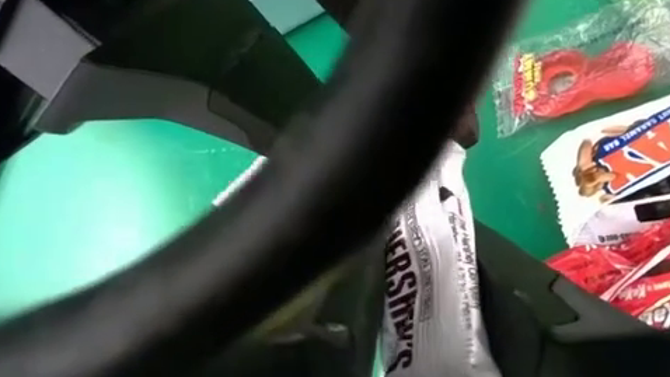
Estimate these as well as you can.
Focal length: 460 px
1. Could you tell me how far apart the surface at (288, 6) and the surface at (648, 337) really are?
24.5 centimeters
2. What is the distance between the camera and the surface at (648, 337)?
4.3 centimeters
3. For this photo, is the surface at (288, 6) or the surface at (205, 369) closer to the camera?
the surface at (205, 369)
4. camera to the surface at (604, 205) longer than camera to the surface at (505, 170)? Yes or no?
no
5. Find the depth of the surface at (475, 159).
17.3 centimeters
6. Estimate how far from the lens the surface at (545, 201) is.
15.1 centimeters
